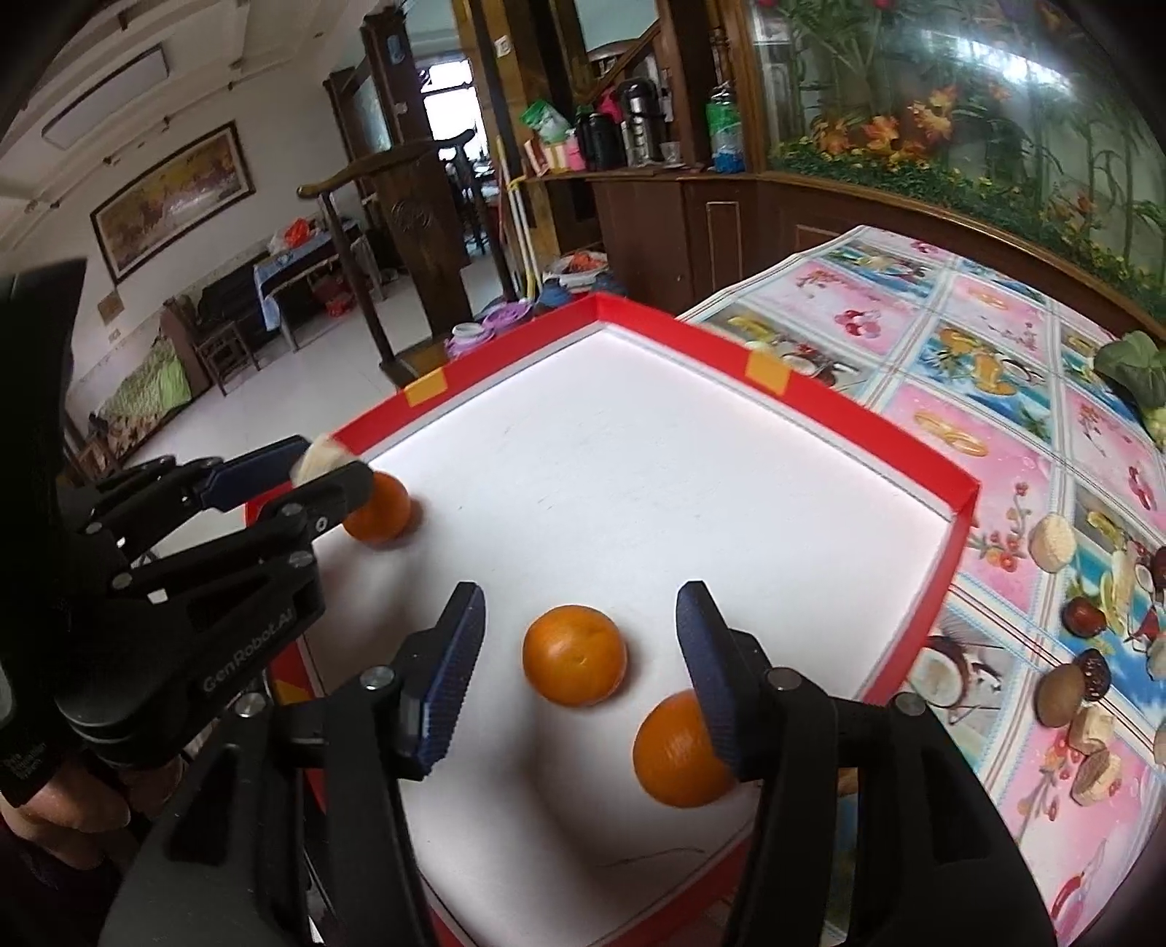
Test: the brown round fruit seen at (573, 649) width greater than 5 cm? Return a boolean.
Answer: False
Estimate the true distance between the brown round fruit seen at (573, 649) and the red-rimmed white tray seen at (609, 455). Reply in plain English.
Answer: The distance from the brown round fruit seen at (573, 649) to the red-rimmed white tray seen at (609, 455) is 0.111 m.
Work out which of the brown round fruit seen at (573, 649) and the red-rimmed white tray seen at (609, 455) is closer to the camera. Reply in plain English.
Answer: Looking at the brown round fruit seen at (573, 649) and the red-rimmed white tray seen at (609, 455), the camera sits closer to the brown round fruit.
